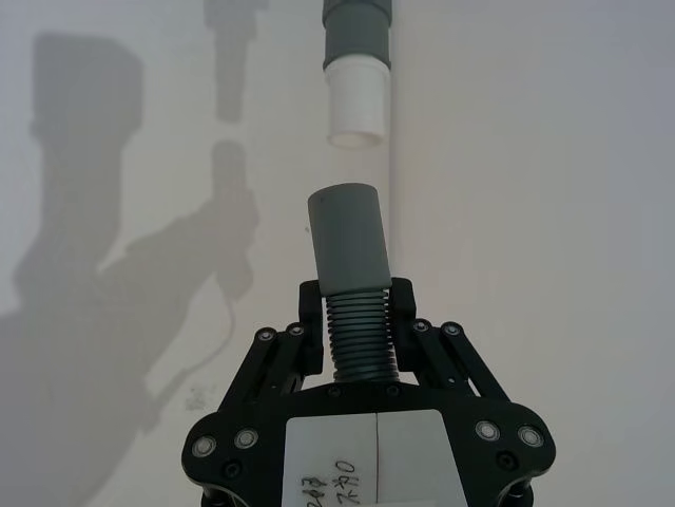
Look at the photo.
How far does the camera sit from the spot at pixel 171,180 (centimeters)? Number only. 22.8
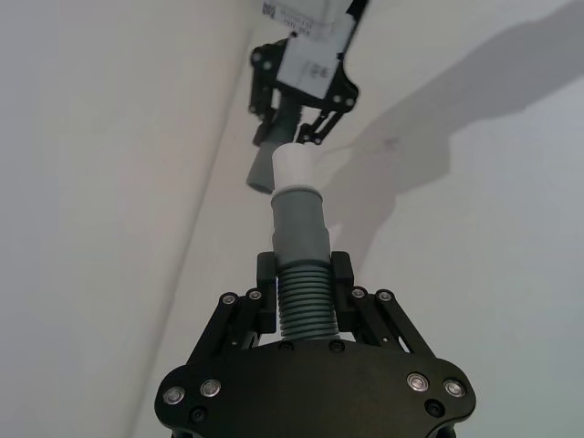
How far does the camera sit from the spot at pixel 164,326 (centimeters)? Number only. 47.4
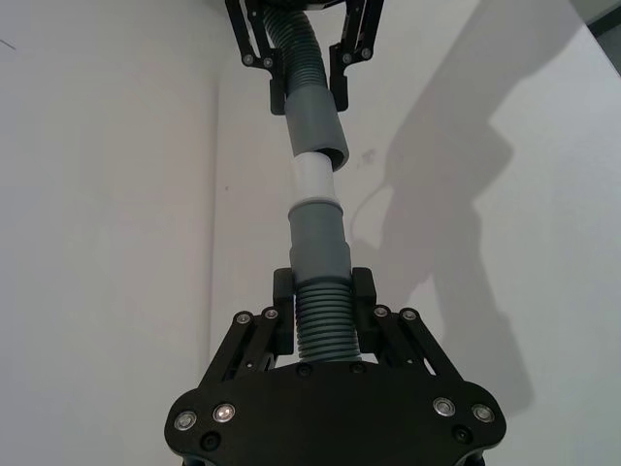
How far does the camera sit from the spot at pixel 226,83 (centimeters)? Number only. 70.7
